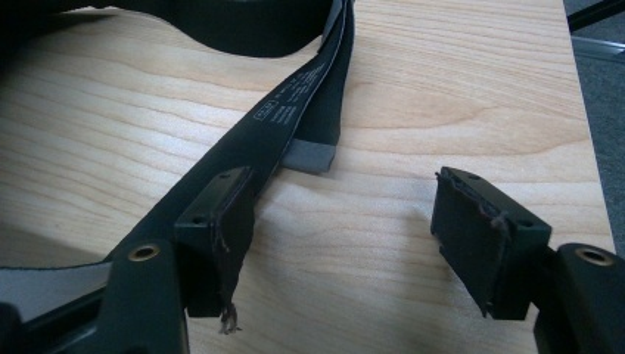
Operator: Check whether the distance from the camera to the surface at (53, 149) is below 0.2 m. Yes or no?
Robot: yes
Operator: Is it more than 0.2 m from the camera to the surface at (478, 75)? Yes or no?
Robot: no
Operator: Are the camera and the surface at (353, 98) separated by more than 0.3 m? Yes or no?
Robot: no
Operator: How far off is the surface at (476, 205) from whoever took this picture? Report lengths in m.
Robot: 0.073 m
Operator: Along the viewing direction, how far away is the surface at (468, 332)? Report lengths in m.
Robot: 0.094 m
